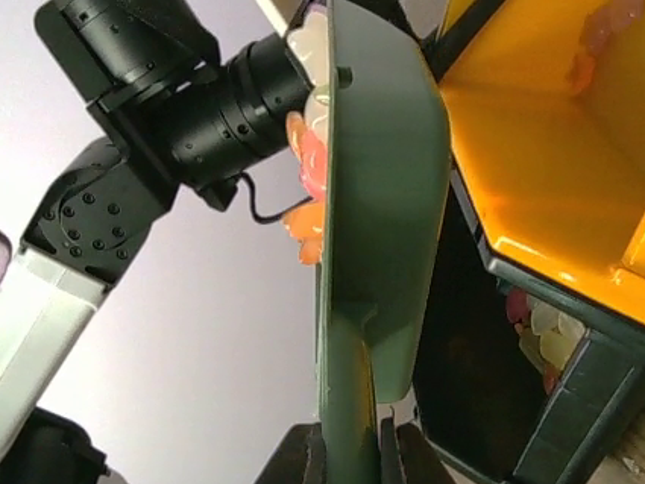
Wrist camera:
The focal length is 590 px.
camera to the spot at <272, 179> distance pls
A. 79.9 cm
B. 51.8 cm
A.
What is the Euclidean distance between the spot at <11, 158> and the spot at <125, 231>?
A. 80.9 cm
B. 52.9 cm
B.
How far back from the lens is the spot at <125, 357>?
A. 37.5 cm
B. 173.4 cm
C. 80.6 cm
C.
